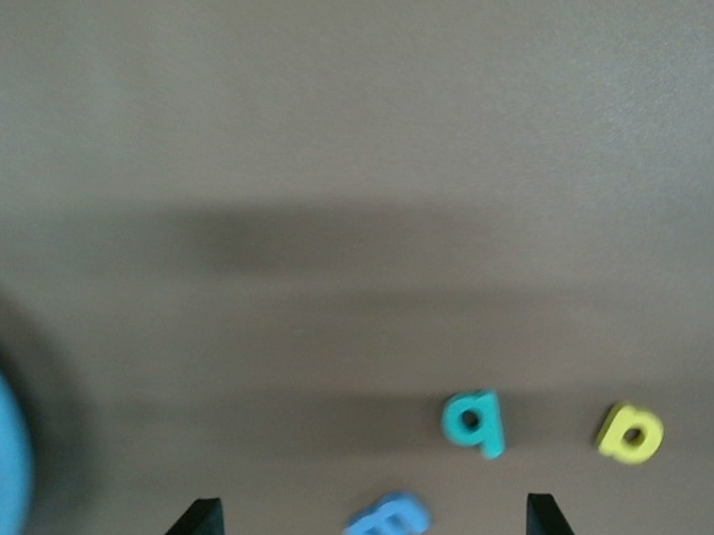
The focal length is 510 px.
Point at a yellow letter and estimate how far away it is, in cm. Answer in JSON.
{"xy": [624, 422], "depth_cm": 23.1}
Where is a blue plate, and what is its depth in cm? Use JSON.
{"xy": [7, 451], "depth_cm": 23.6}
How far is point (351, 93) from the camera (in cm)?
20.6
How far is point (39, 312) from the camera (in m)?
0.239
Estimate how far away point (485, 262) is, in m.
0.221
